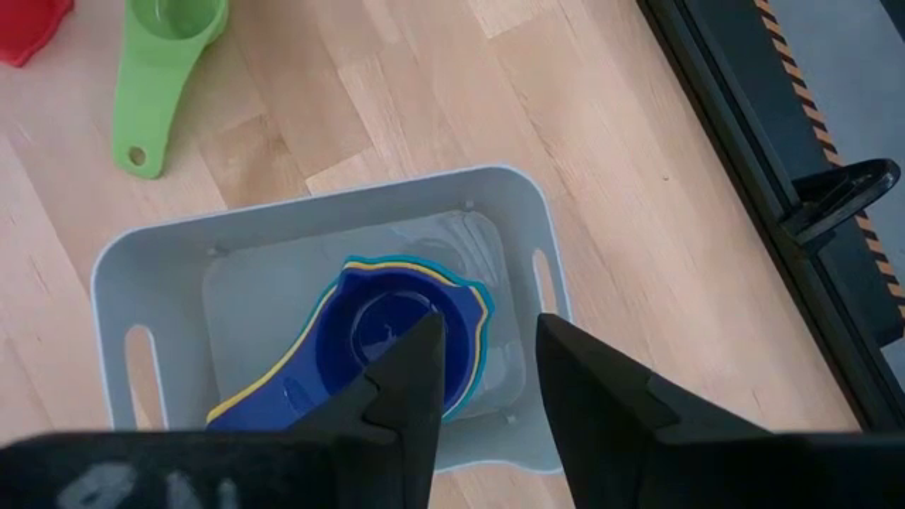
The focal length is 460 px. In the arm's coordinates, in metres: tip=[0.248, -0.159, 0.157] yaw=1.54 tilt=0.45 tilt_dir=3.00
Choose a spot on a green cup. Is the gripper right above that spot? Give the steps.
Green cup: at (174, 27)
Where the gripper would land: (464, 313)
Gap right in the picture ≈ -0.164 m
Gap up in the picture ≈ 0.160 m
Picture right, in the arm's axes = (cos(yaw), sin(yaw)) = (cos(1.54), sin(1.54)) = (0.031, 1.000)
Picture up, in the arm's axes = (-sin(yaw), cos(yaw)) = (-1.000, 0.031)
Move = gap right · picture right + gap up · picture up = -0.164 · (0.031, 1.000) + 0.160 · (-1.000, 0.031) = (-0.165, -0.159) m
Target = tip + move = (0.248, -0.159) + (-0.165, -0.159) = (0.083, -0.318) m
Distance to move = √((-0.165)² + (-0.159)²) = 0.229 m
Lined up (within 0.02 m)? 0.229 ≥ 0.02, so no
